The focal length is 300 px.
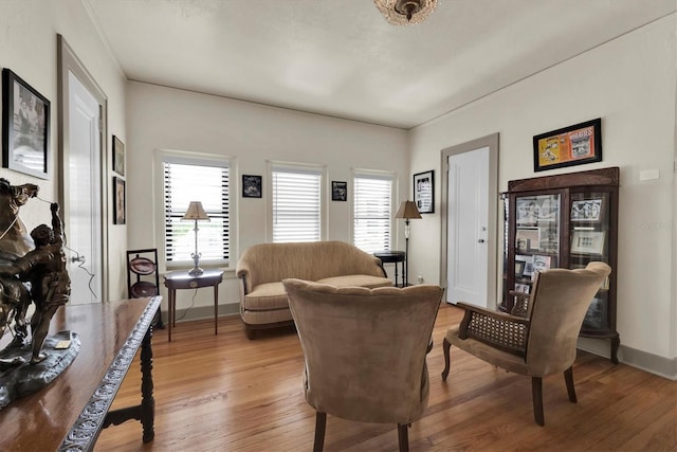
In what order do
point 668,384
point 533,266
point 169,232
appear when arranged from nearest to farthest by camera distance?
point 668,384 < point 533,266 < point 169,232

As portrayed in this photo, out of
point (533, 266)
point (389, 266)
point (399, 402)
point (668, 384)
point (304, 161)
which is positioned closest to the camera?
point (399, 402)

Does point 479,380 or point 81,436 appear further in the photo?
point 479,380

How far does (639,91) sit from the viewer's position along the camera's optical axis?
2449 millimetres

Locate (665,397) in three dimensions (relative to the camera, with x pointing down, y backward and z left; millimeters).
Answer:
(1189, -2053, -2272)

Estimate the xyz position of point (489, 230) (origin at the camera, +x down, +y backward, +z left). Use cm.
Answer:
(5, -371, -189)

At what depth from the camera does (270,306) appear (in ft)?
10.2

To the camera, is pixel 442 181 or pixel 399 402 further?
pixel 442 181

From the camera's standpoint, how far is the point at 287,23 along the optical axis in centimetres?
238

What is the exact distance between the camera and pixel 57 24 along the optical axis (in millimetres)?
1779

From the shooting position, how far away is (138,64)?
301cm

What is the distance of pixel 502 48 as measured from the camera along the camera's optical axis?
107 inches

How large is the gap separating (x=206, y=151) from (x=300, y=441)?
3307 millimetres

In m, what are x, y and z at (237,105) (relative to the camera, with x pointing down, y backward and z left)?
(-1.58, -3.88, 1.32)

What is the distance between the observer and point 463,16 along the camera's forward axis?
7.49ft

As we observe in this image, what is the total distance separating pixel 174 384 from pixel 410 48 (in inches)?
135

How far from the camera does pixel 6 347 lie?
2.84 ft

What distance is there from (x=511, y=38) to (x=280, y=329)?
364 cm

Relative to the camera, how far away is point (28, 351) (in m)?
0.87

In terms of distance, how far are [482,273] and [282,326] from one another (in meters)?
2.61

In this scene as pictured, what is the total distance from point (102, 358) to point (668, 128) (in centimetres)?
376

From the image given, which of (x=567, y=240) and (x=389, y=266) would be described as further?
(x=389, y=266)

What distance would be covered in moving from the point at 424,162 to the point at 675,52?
2.79 m
